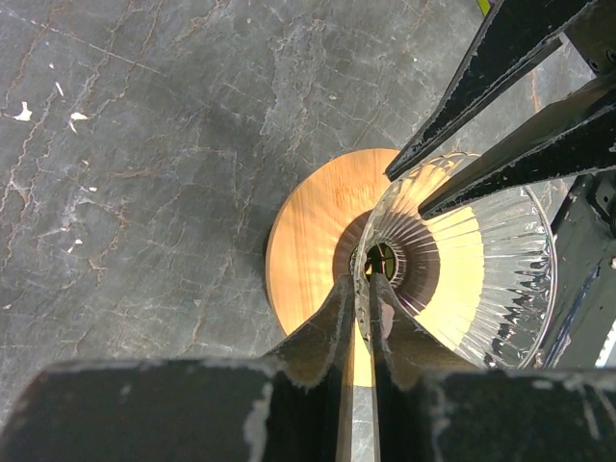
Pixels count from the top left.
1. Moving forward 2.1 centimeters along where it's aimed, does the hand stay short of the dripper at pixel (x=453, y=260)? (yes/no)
Yes
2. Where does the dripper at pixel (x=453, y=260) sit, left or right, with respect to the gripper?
Right
